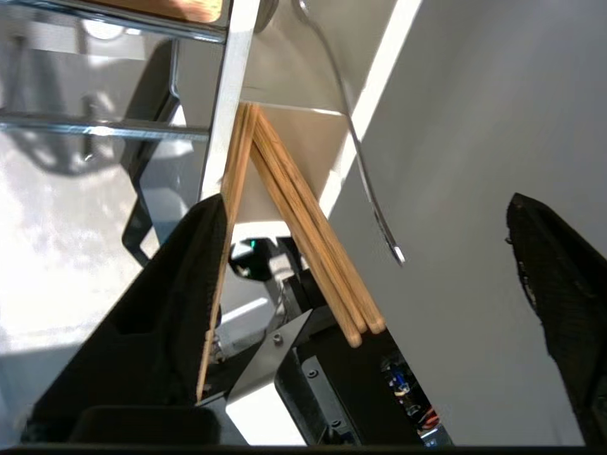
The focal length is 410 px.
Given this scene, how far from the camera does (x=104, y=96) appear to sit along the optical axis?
2.454ft

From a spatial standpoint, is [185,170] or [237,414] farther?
[185,170]

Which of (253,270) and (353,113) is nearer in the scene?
(353,113)

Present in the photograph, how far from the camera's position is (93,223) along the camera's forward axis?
914 mm

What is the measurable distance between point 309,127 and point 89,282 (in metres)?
0.95

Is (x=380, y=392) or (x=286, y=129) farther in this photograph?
(x=380, y=392)

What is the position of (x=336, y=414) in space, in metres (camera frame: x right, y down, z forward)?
(0.032, 0.183, 0.393)

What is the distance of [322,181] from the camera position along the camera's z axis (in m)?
0.24

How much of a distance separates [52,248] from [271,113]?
85.4 cm

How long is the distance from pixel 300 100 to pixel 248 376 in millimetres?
298

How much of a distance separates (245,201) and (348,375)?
0.23 m

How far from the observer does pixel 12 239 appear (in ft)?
2.87

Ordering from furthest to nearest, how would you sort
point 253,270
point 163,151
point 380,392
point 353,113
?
point 253,270 > point 163,151 > point 380,392 > point 353,113

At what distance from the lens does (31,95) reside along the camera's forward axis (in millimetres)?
714

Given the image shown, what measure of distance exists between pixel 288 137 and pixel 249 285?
0.58 m

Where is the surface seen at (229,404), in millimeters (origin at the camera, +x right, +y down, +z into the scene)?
(-71, 172, 399)

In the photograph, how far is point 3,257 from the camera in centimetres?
89.3

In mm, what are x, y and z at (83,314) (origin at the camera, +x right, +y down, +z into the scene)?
(-564, 225, 1084)

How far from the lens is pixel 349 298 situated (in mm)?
221

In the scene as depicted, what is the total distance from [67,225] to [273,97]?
84.2cm

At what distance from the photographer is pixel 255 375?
1.341 ft

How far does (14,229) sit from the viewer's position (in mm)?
861

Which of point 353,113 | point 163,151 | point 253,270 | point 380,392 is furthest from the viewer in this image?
point 253,270
